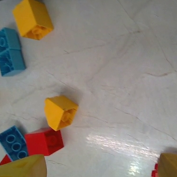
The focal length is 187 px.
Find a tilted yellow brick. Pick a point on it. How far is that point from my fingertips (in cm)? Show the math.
Where the fingertips would meet: pixel (101, 164), depth ~ 9.3 cm
Tilted yellow brick: pixel (60, 112), depth ~ 22.2 cm
Ahead = object depth - fingertip depth = 22.2 - 9.3 = 12.9 cm
Right of the fingertips ~ -4.7 cm
Down from the fingertips ~ -1.3 cm
Total distance = sqrt(ahead**2 + right**2 + down**2) = sqrt(12.9**2 + (-4.7)**2 + (-1.3)**2) = 13.8 cm
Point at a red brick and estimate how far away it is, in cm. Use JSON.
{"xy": [44, 142], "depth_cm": 24.1}
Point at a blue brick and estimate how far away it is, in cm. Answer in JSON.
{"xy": [12, 142], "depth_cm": 28.4}
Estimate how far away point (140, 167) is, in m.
0.217
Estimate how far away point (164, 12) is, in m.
0.186
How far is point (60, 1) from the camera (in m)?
0.242
